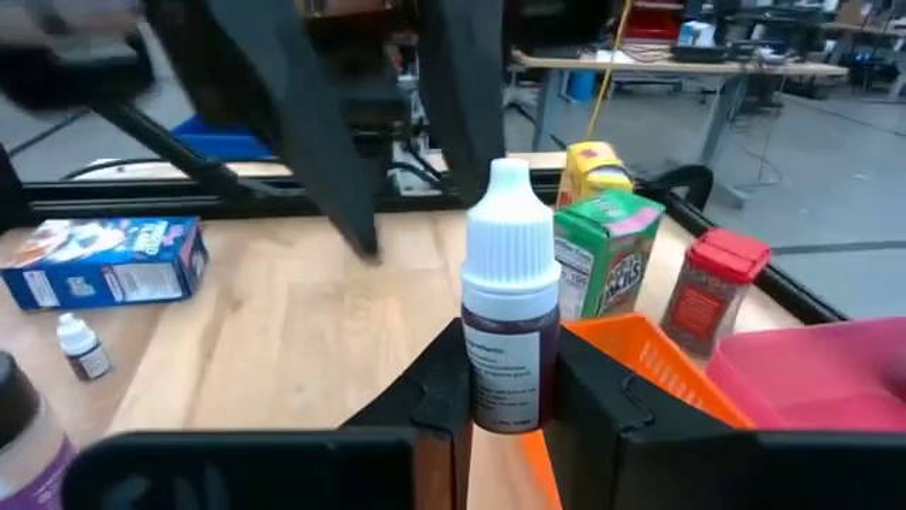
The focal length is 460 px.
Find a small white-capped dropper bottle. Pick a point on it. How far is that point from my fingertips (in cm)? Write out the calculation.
Where the fingertips would meet: pixel (499, 335), depth ≈ 10.9 cm
Small white-capped dropper bottle: pixel (504, 319), depth ≈ 7.7 cm
Ahead = object depth - fingertip depth = 7.7 - 10.9 = -3.2 cm
Right of the fingertips ≈ -0.2 cm
Down from the fingertips ≈ -0.8 cm
Distance = √(ahead² + right² + down²) = √((-3.2)² + (-0.2)² + (-0.8)²) = 3.3 cm
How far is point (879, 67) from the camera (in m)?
4.62
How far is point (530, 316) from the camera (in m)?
0.08
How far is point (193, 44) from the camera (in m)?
0.11
